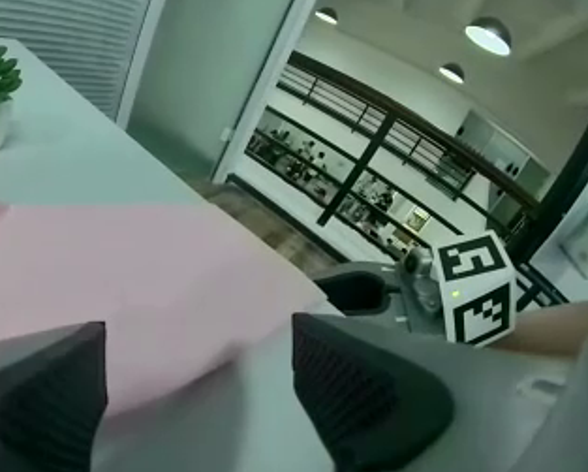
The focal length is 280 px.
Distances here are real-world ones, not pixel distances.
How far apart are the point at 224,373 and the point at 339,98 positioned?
5.995 ft

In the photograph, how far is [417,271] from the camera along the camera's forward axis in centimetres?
28.0

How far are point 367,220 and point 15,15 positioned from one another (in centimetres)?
205.7

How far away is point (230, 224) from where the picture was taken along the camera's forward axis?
0.793ft

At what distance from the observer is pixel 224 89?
137.3 centimetres

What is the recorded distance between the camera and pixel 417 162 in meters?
1.678

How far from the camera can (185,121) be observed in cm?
128.4

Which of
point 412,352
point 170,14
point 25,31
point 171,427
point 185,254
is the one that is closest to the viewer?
point 412,352

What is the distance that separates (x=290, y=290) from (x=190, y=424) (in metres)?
0.123

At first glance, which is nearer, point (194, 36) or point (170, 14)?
point (170, 14)

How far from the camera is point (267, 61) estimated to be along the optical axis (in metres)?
1.461

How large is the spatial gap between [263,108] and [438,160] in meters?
1.091

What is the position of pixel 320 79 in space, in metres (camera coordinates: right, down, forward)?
(0.208, -0.948, 1.648)

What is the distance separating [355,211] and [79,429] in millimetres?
2023

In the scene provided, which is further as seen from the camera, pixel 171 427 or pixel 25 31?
pixel 25 31

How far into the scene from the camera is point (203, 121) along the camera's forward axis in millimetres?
1409

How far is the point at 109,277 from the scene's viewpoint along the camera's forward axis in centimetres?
13.9

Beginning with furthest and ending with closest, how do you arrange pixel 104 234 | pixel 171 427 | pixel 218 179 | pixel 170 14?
pixel 218 179
pixel 170 14
pixel 104 234
pixel 171 427

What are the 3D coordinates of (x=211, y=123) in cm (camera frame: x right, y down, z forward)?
(-44.6, -64.2, 148.0)

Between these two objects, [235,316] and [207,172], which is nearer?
[235,316]

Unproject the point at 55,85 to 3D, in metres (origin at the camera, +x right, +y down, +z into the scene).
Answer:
(-0.307, -0.198, 0.250)

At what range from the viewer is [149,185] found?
0.716 ft

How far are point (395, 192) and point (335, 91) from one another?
2.392 ft
